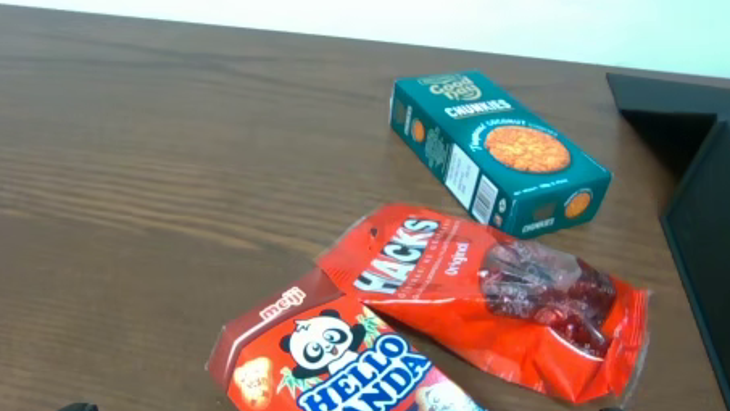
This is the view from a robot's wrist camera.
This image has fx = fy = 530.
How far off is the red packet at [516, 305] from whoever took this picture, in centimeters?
Approx. 25.0 cm.
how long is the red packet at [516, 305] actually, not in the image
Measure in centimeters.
Approx. 16.0 cm.
